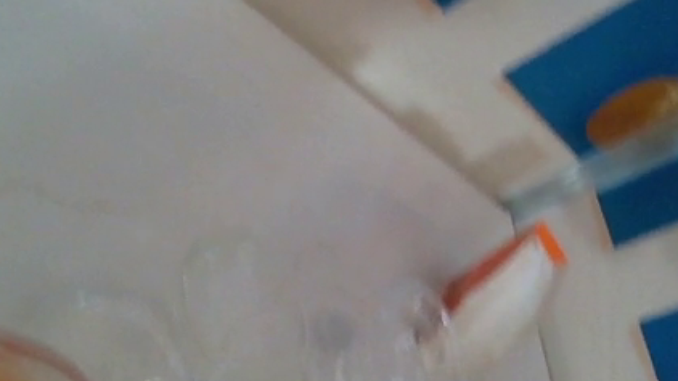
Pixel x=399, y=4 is 3.8 inches above the table.
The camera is 12.1 inches above the table.
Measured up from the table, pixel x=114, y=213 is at 0.0 inches.
